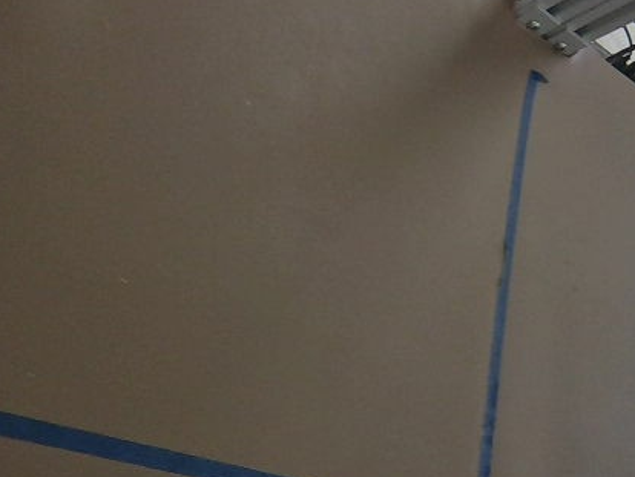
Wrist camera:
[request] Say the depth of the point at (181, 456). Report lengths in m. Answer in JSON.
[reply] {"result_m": 0.357}
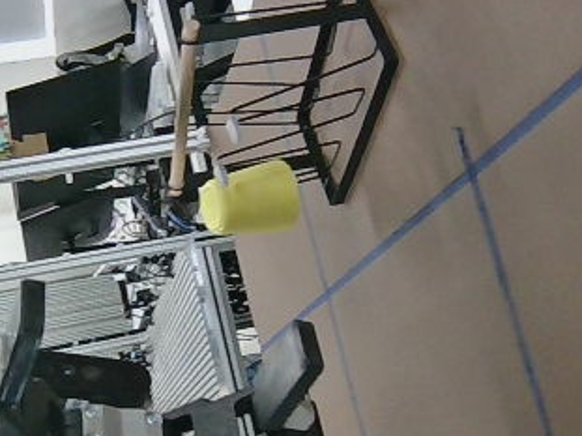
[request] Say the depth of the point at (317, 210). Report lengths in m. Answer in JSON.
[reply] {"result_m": 1.067}
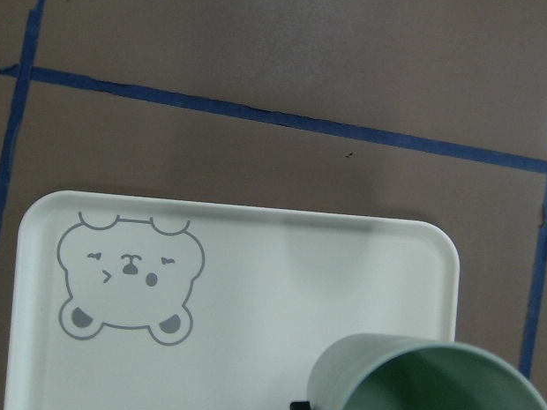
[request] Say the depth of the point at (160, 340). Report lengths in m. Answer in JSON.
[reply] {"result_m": 0.293}
